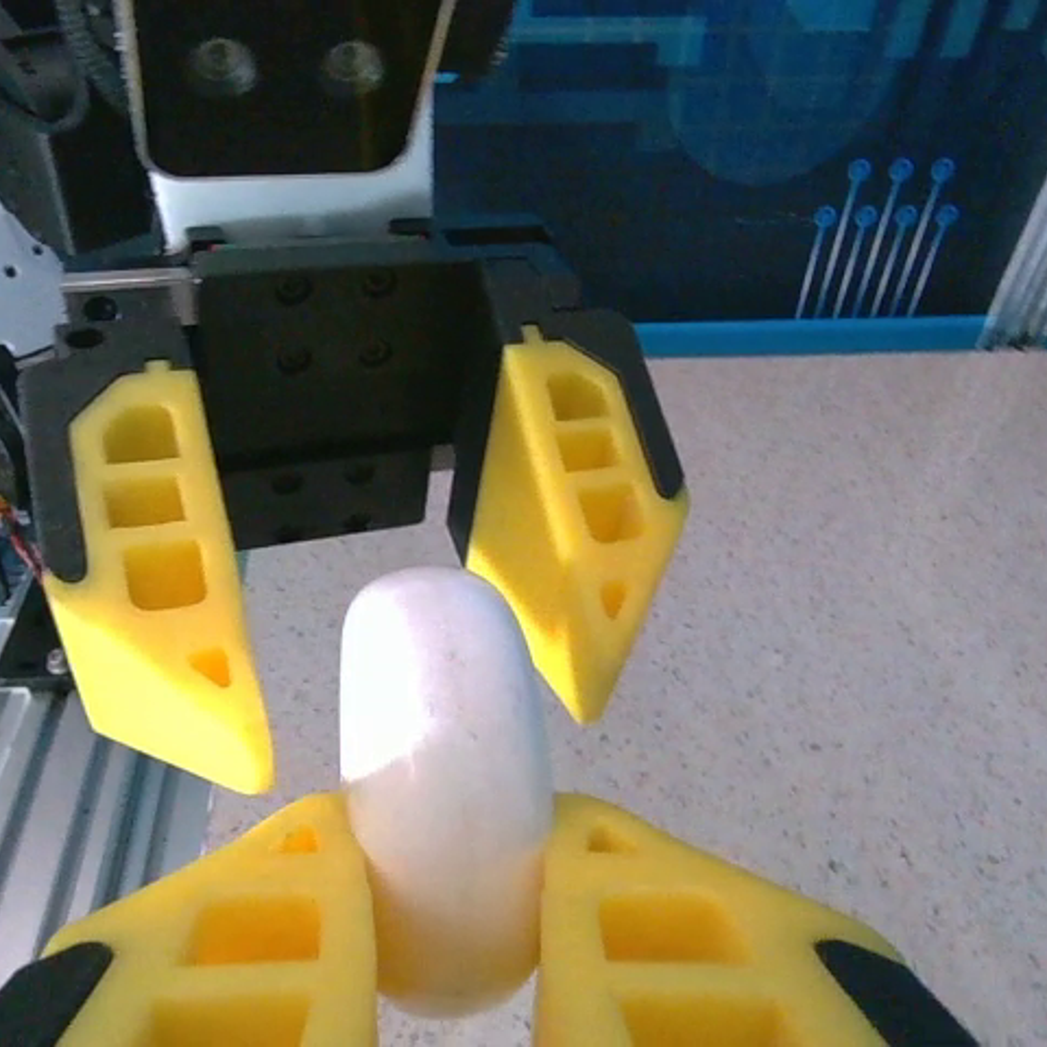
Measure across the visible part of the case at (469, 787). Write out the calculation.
Actual size ~ 2.0 cm
Opposite edges: (345, 803), (553, 777)
Apparent size = sqrt((553 - 345)**2 + (803 - 777)**2) = 210 px
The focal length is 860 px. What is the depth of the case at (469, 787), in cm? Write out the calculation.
Distance from the camera = focal length * actual size / apparent size = 860 * 2.0 / 210 = 8.2 cm
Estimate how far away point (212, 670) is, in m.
0.117
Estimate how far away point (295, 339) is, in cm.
15.9
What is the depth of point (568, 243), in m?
0.745
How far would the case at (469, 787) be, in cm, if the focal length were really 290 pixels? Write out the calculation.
Distance from the camera = focal length * actual size / apparent size = 290 * 2.0 / 210 = 2.8 cm
